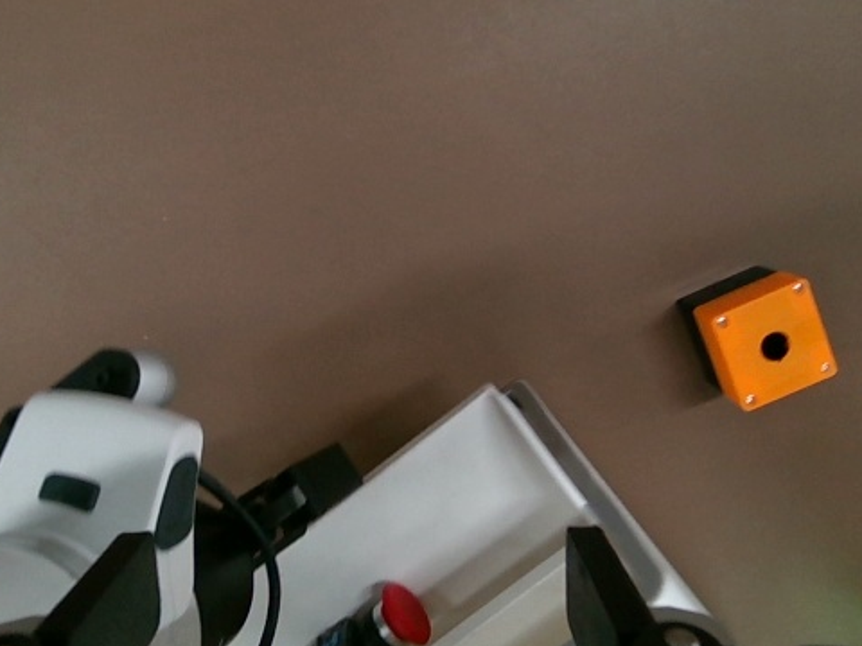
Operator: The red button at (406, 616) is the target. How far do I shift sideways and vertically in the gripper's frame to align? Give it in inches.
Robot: Right by 0.5 in / down by 6.6 in.
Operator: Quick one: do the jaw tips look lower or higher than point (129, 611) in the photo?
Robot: Higher.
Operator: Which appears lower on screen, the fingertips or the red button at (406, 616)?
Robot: The red button at (406, 616).
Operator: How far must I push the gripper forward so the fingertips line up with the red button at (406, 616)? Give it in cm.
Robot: 23.8 cm.
